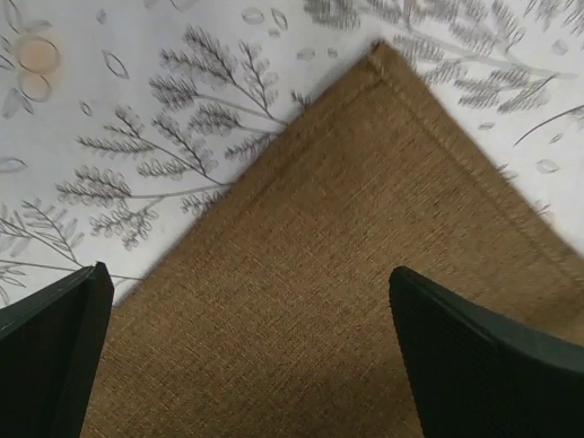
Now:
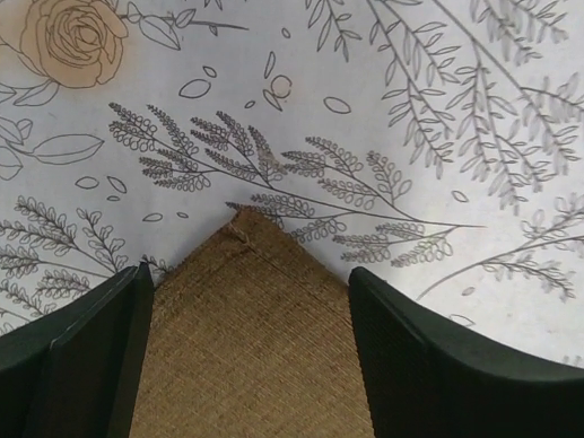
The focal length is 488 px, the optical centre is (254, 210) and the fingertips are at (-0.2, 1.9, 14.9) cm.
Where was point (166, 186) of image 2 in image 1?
[322, 24]
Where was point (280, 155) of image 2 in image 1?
out of view
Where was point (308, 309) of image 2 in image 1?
[420, 146]
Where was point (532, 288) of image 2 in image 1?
out of view
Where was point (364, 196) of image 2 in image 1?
[484, 43]
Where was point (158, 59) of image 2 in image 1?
out of view
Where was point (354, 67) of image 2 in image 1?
out of view
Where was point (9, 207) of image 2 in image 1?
[177, 37]
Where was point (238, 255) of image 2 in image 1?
[371, 88]
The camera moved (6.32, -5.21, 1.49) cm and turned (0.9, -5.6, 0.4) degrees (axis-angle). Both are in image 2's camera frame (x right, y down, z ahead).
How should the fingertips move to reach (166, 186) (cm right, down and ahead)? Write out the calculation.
Same point in image 1: (322, 24)
Lens distortion: small
Without the rotation = (322, 24) rotated by (-0.9, 5.6, -0.4) degrees = (370, 29)
Shift in x = 370 - 166 = 204 px
Pixels from centre = 370 - 254 = 116 px
Depth = (focal length * move right - pixels from centre * move ahead) / shift = (488 * 6.32 - 116 * 1.49) / 204 = (3084.16 - 172.84) / 204 = 2911.32 / 204 = 14.3 cm
Right of the camera = (x - centre x) * depth / focal length = (166 - 254) * 14.3 / 488 = -2.6 cm
Down from the camera = (y - centre y) * depth / focal length = (186 - 210) * 14.3 / 488 = -0.7 cm
Offset = (right, down, depth) - fingertips = (-2.6, -0.7, 14.3) - (-0.2, 1.9, 14.9) = (-2.4, -2.6, -0.6) cm
Between the fingers? no
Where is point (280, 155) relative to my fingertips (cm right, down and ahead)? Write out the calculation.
Same point in image 1: out of view, so can't triangulate
Depth by eye: about 14.0 cm
Right of the camera = (x - centre x) * depth / focal length = (280 - 254) * 14.0 / 488 = 0.7 cm
Down from the camera = (y - centre y) * depth / focal length = (155 - 210) * 14.0 / 488 = -1.6 cm
Offset = (right, down, depth) - fingertips = (0.7, -1.6, 14.0) - (-0.2, 1.9, 14.9) = (0.9, -3.5, -0.9) cm
Between the fingers? no
